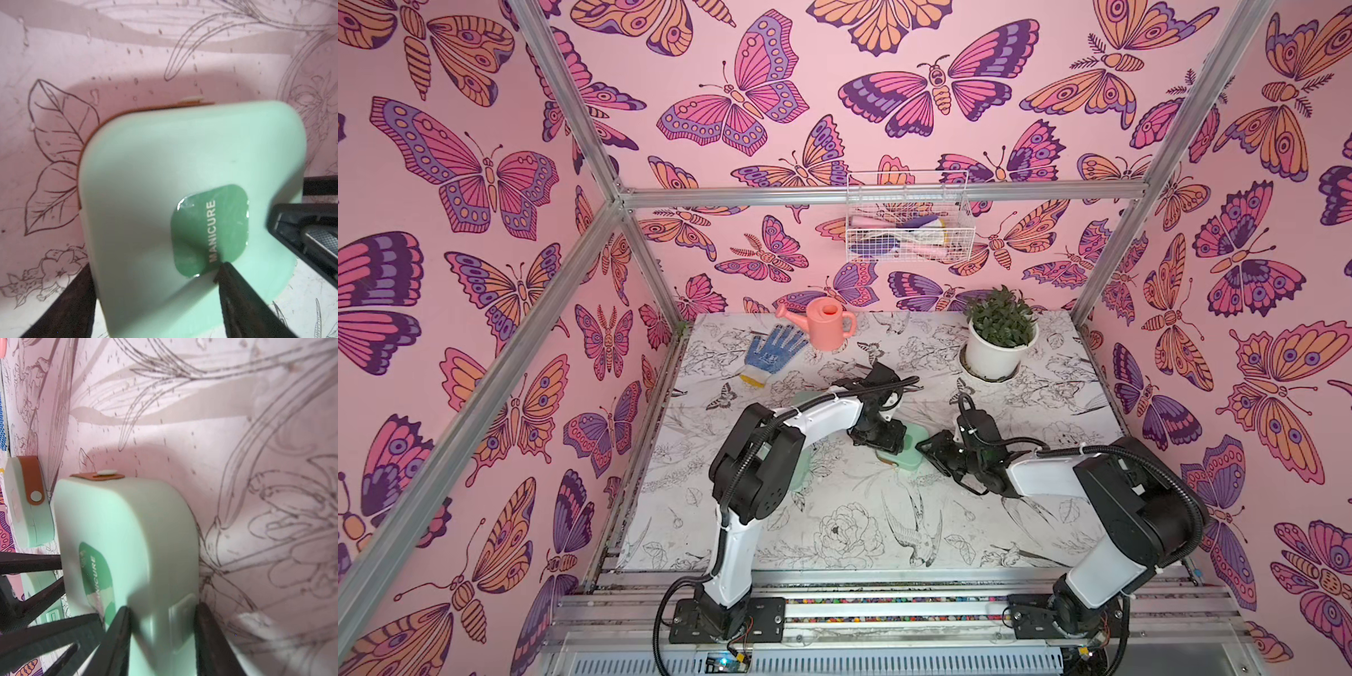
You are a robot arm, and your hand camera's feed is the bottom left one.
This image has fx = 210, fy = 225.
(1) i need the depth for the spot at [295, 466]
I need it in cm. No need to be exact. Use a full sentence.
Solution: The spot at [295, 466] sits 6 cm from the camera.
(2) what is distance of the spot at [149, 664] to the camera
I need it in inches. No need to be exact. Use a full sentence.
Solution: From the viewpoint of this photo, the spot at [149, 664] is 4 in away.
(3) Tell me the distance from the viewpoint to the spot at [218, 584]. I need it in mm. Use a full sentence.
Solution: Measured from the camera, the spot at [218, 584] is 93 mm away.
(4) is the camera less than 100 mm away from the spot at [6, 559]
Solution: nope
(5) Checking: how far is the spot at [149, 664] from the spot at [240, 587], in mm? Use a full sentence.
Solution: The actual distance between the spot at [149, 664] and the spot at [240, 587] is close to 48 mm.
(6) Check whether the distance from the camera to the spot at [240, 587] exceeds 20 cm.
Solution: nope
